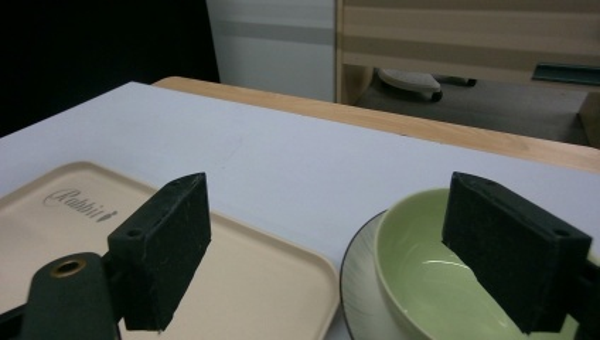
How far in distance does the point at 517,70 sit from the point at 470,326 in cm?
127.0

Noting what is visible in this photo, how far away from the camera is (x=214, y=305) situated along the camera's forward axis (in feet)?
0.76

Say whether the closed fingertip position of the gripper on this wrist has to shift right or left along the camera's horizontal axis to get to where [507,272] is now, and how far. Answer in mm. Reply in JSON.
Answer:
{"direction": "right", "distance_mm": 43}

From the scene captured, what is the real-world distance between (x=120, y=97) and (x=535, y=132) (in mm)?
1654

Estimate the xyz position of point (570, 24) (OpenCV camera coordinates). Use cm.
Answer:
(88.7, -47.3, 100.1)

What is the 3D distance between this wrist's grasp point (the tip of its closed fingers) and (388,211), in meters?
0.10

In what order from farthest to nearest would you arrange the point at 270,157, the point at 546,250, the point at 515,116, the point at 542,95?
the point at 542,95 > the point at 515,116 > the point at 270,157 > the point at 546,250

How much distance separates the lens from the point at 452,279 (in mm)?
219

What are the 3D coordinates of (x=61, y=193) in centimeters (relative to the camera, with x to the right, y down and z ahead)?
(-27.3, 2.7, 35.1)

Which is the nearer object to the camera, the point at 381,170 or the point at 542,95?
the point at 381,170

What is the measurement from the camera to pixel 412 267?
0.727 feet

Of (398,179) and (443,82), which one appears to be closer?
(398,179)

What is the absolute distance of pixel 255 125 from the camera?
0.46 metres

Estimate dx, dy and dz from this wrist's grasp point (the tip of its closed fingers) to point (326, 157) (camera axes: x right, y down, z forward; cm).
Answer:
(2.4, -2.1, 26.5)

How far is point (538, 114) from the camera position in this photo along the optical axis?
154.9 centimetres

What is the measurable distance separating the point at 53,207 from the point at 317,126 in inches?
12.99

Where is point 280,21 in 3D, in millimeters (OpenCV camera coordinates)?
(-86, -683, 1418)

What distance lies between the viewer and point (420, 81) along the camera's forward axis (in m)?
1.74

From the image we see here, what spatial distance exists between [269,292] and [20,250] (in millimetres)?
243

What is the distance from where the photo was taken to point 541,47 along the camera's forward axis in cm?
106.9

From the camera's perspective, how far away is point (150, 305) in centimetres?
6.6

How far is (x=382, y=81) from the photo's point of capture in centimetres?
199.5

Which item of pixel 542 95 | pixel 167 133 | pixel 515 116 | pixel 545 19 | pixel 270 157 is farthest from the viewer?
pixel 542 95

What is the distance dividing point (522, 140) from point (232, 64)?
1512mm

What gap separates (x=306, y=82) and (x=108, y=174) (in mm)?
1283

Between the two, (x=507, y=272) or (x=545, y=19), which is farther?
(x=545, y=19)

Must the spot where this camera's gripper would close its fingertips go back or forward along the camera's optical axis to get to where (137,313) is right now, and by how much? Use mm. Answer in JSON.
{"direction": "back", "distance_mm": 46}
